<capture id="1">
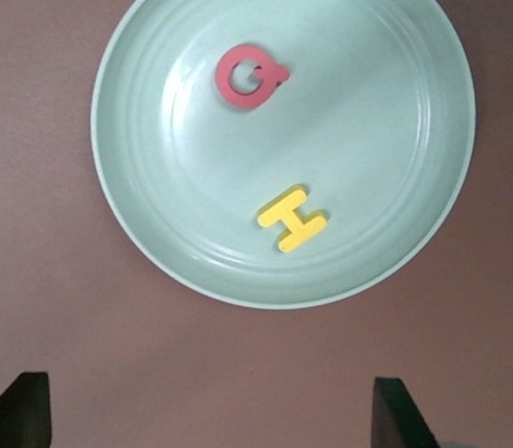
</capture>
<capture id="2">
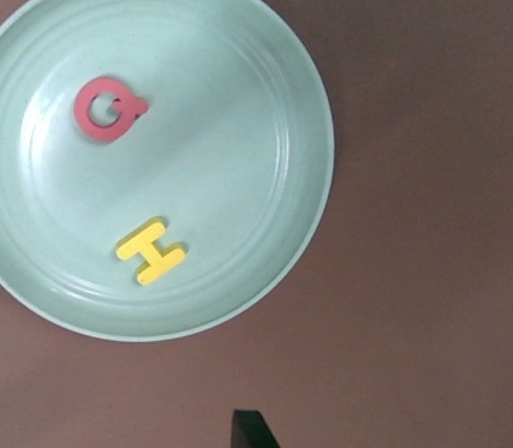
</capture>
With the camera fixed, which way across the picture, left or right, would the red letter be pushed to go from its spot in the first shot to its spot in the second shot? left
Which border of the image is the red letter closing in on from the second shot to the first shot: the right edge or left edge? right edge
